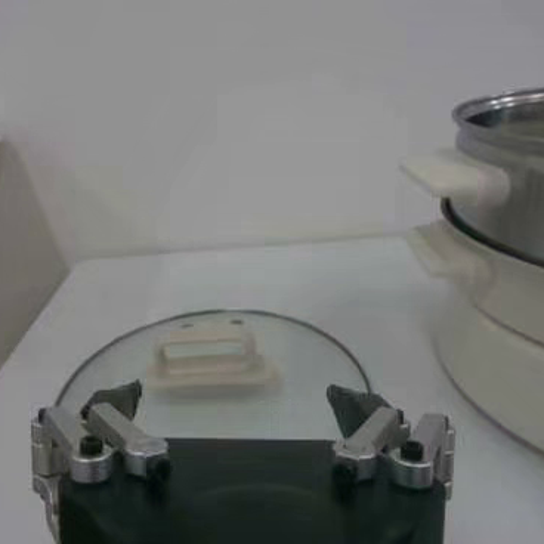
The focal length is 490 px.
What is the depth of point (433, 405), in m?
0.404
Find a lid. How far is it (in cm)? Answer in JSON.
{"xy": [235, 371], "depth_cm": 41.3}
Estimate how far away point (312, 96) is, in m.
0.633
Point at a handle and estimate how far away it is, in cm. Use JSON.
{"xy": [459, 178], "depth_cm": 31.5}
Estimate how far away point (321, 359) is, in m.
0.469
